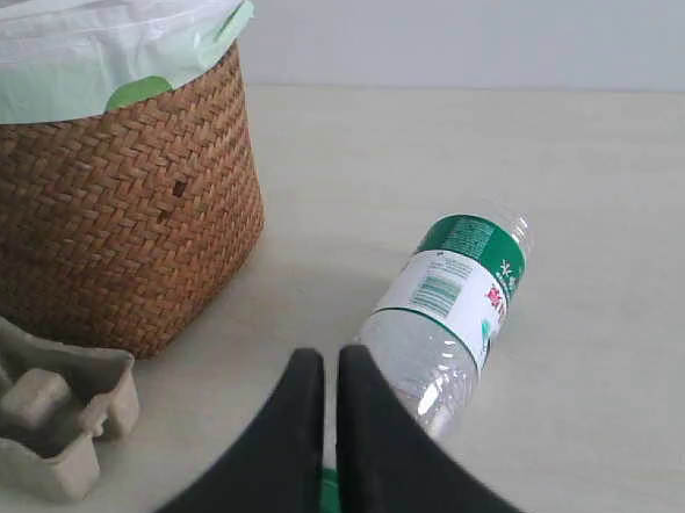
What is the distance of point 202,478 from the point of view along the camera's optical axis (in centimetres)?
7.2

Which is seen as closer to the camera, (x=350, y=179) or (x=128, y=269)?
(x=128, y=269)

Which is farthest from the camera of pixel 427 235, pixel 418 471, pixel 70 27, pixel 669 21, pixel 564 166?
pixel 669 21

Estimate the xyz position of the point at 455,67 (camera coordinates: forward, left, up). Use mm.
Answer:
(631, -125, 209)

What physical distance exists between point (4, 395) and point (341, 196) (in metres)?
0.286

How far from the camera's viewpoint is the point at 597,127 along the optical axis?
0.559 m

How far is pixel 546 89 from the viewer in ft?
2.070

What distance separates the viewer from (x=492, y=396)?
1.060ft

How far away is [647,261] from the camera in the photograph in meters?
0.404

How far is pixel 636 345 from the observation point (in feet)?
1.138

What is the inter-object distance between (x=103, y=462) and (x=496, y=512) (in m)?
0.288

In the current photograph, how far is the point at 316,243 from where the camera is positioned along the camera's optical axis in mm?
438

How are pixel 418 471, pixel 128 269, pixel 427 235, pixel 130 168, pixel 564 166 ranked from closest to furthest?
pixel 418 471
pixel 130 168
pixel 128 269
pixel 427 235
pixel 564 166

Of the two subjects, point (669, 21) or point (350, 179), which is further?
point (669, 21)

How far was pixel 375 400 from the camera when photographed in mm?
93

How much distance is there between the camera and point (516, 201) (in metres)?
0.468

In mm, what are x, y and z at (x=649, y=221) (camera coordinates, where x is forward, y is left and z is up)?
(440, -232, 27)

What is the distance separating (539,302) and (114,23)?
0.293m

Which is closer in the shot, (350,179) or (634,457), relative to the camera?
(634,457)

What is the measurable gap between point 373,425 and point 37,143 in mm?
227

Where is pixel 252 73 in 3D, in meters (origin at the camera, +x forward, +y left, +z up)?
(0.681, 0.108, 0.220)

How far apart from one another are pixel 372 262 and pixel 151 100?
0.202 m

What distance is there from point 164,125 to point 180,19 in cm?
5.1
